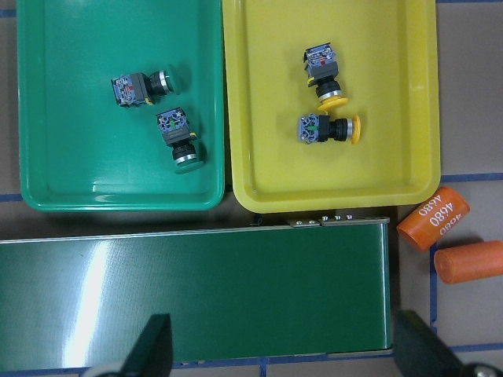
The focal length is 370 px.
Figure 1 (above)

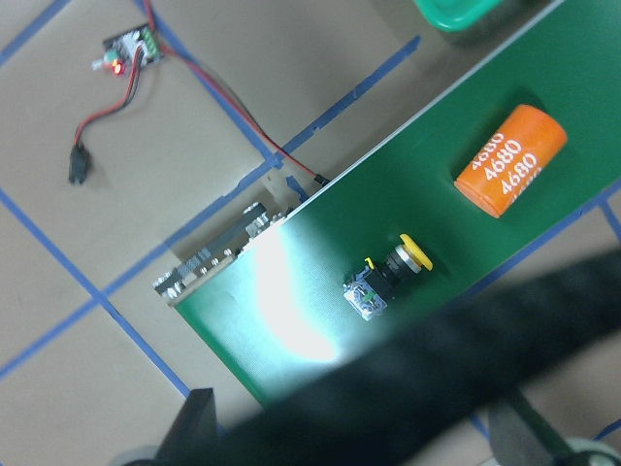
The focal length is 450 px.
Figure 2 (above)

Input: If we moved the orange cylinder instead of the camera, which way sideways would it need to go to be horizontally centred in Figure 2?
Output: Left.
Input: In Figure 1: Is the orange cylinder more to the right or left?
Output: Right.
